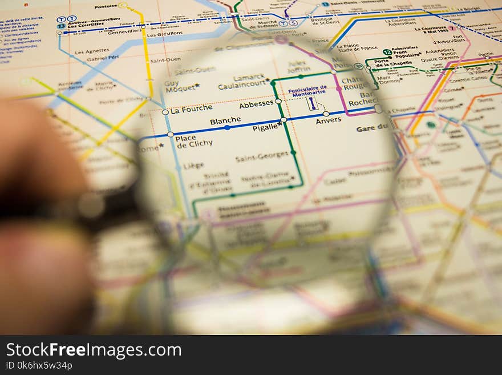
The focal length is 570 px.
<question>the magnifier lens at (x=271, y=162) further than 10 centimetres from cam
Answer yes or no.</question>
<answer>yes</answer>
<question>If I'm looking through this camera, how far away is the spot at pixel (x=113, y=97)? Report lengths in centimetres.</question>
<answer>Maybe 15.8 centimetres.</answer>
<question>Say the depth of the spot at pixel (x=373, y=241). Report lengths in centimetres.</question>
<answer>It's about 14.1 centimetres away.</answer>
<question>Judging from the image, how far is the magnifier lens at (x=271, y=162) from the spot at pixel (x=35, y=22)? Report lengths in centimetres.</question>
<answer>That's roughly 8.6 centimetres.</answer>
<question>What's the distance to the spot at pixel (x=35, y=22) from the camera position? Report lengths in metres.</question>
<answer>The spot at pixel (x=35, y=22) sits about 0.173 metres away.</answer>
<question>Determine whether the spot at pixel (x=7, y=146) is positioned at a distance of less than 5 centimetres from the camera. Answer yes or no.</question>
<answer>no</answer>
